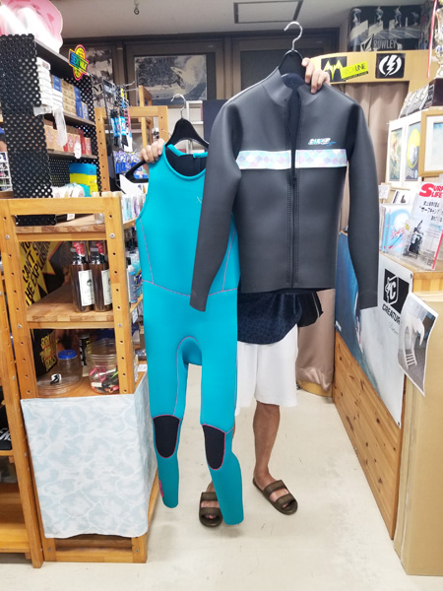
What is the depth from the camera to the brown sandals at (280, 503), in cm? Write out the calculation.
Edge pixels: (253, 479), (284, 514)
Physical size across the line of sight ≈ 23.1 cm
Size in pixels = sqrt((284 - 253)^2 + (514 - 479)^2) = 47 px
Focal length ≈ 440 px
Depth = focal length * physical size / size in pixels = 440 * 23.1 / 47 = 216.3 cm
